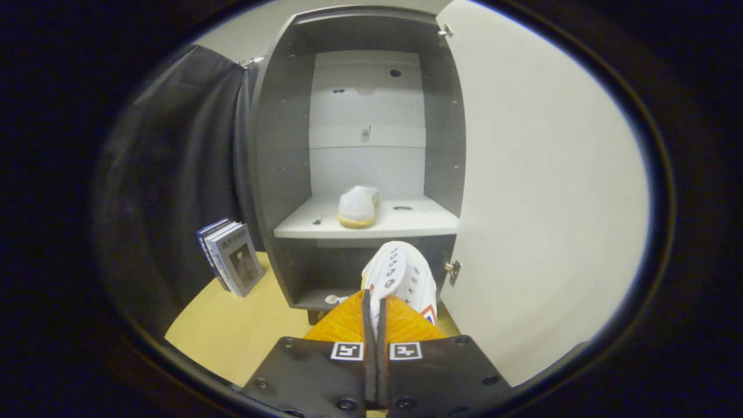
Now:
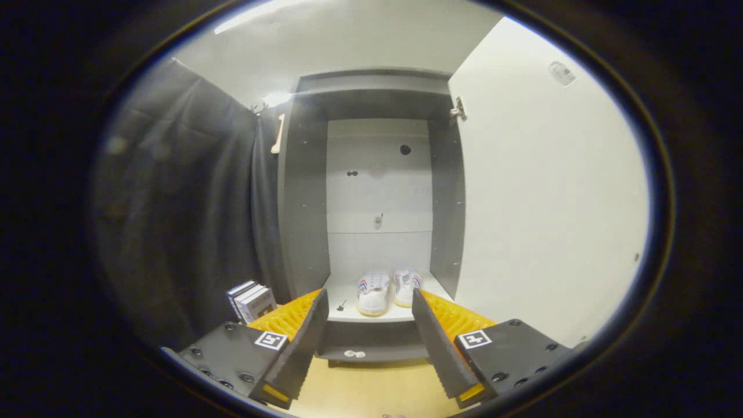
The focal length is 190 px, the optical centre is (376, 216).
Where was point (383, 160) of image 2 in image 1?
[372, 81]
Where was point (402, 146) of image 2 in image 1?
[392, 70]
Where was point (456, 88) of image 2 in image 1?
[444, 18]
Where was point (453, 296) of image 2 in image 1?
[457, 212]
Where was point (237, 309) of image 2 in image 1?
[206, 248]
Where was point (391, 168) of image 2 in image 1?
[380, 87]
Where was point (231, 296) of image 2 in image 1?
[201, 235]
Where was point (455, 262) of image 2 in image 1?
[456, 165]
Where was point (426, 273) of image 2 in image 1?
[421, 197]
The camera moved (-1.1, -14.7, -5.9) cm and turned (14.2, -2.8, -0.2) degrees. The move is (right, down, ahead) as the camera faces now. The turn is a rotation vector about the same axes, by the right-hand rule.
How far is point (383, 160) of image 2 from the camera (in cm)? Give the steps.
Same point in image 1: (372, 81)
Lens distortion: too large to triangulate
Estimated depth: about 60.8 cm
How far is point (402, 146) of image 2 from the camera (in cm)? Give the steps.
Same point in image 1: (392, 70)
Lens distortion: too large to triangulate
Estimated depth: about 60.6 cm
